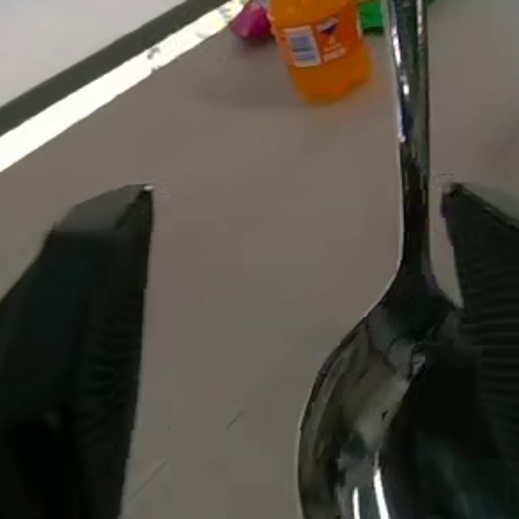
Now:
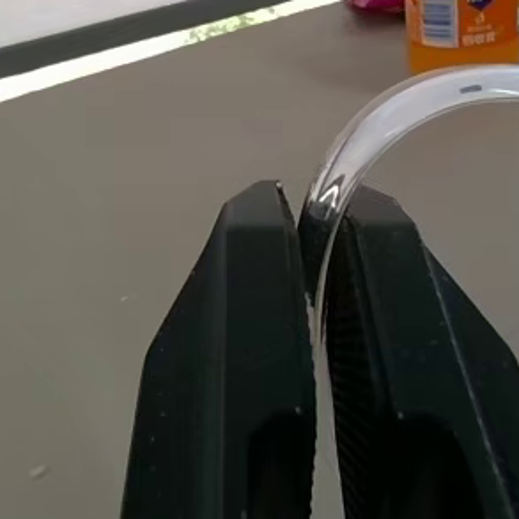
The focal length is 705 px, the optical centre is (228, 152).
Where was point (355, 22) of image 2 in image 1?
[241, 46]
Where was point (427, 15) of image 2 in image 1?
[294, 45]
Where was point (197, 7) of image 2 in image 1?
[104, 58]
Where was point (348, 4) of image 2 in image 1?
[230, 30]
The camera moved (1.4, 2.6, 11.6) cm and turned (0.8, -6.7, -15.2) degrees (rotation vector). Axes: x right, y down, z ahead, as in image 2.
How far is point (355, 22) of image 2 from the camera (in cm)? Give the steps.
In image 1: (241, 46)
Lens distortion: small
Corrected for the turn = (241, 46) rotated by (-0.8, 6.7, 15.2) degrees = (349, 73)
Disparity in y = 73 - 22 = 51 px
Pixels from centre = 73 - 152 = -79 px
Depth = (focal length * move down - pixels from centre * move ahead) / disparity = (705 * 2.6 - (-79) * 11.6) / 51 = (1833 - (-916.4)) / 51 = 2749.4 / 51 = 53.9 cm
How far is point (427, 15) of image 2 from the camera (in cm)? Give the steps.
In image 1: (294, 45)
Lens distortion: small
Corrected for the turn = (294, 45) rotated by (-0.8, 6.7, 15.2) degrees = (402, 85)
Disparity in y = 85 - 15 = 70 px
Pixels from centre = 85 - 152 = -67 px
Depth = (focal length * move down - pixels from centre * move ahead) / disparity = (705 * 2.6 - (-67) * 11.6) / 70 = (1833 - (-777.2)) / 70 = 2610.2 / 70 = 37.3 cm
